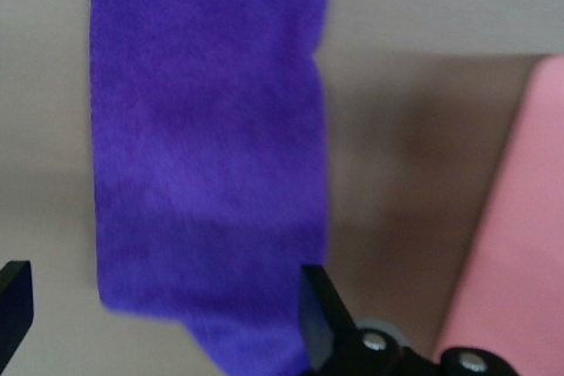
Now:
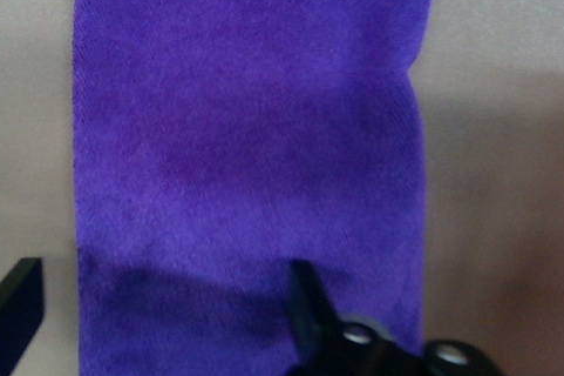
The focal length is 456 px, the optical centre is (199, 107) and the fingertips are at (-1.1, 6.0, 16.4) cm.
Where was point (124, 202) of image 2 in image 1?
[127, 142]
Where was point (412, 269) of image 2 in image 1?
[318, 182]
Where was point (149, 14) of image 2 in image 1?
[141, 14]
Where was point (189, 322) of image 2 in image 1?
[171, 222]
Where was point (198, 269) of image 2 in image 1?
[176, 183]
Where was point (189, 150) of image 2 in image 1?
[169, 105]
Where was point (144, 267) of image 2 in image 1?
[140, 185]
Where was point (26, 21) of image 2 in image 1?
[56, 18]
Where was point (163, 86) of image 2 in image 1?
[152, 62]
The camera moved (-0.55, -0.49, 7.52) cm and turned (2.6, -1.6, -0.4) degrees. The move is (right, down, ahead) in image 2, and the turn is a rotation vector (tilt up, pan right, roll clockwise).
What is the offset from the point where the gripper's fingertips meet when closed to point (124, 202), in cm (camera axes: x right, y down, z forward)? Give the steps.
Same point in image 1: (127, 142)
Lens distortion: small
Without the rotation = (127, 142) rotated by (-2.6, 1.6, 0.4) degrees = (139, 162)
Shift in y = 162 - 202 = -40 px
Pixels from centre = 162 - 107 = 55 px
Depth = (focal length * move down - pixels from centre * move ahead) / shift = (456 * (-0.49) - 55 * 7.52) / (-40) = (-223.44 - 413.6) / (-40) = -637.04 / (-40) = 15.9 cm
Right of the camera = (x - centre x) * depth / focal length = (124 - 199) * 15.9 / 456 = -2.6 cm
Down from the camera = (y - centre y) * depth / focal length = (202 - 107) * 15.9 / 456 = 3.3 cm
From the fingertips = (right, down, depth) - fingertips = (-2.6, 3.3, 15.9) - (-1.1, 6.0, 16.4) = (-1.5, -2.7, -0.5) cm
Would the fingertips close on that exact spot? no
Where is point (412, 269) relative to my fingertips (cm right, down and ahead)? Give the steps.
Same point in image 1: (318, 182)
Lens distortion: small
Without the rotation = (318, 182) rotated by (-2.6, 1.6, 0.4) degrees = (332, 205)
Shift in x = 332 - 412 = -80 px
Pixels from centre = 332 - 199 = 133 px
Depth = (focal length * move right - pixels from centre * move ahead) / shift = (456 * (-0.55) - 133 * 7.52) / (-80) = (-250.8 - 1000.16) / (-80) = -1250.96 / (-80) = 15.6 cm
Right of the camera = (x - centre x) * depth / focal length = (412 - 199) * 15.6 / 456 = 7.3 cm
Down from the camera = (y - centre y) * depth / focal length = (269 - 107) * 15.6 / 456 = 5.5 cm
From the fingertips = (right, down, depth) - fingertips = (7.3, 5.5, 15.6) - (-1.1, 6.0, 16.4) = (8.4, -0.5, -0.8) cm
Would the fingertips close on that exact spot? no
